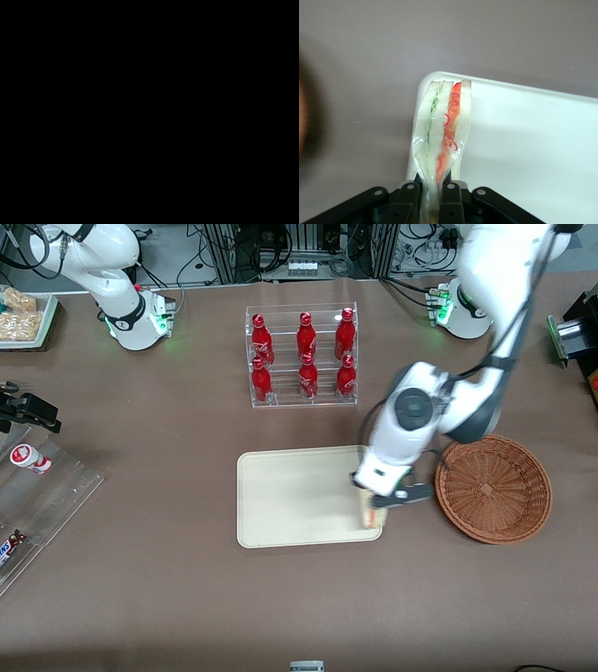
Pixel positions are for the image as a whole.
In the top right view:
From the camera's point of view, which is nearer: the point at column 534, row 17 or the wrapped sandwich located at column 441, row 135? The wrapped sandwich located at column 441, row 135
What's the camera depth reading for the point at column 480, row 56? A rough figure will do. 29 centimetres
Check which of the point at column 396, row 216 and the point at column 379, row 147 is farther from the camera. The point at column 379, row 147
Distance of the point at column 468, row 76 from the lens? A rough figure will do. 29 centimetres
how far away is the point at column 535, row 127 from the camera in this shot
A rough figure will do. 31 centimetres
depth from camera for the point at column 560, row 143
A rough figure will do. 32 centimetres
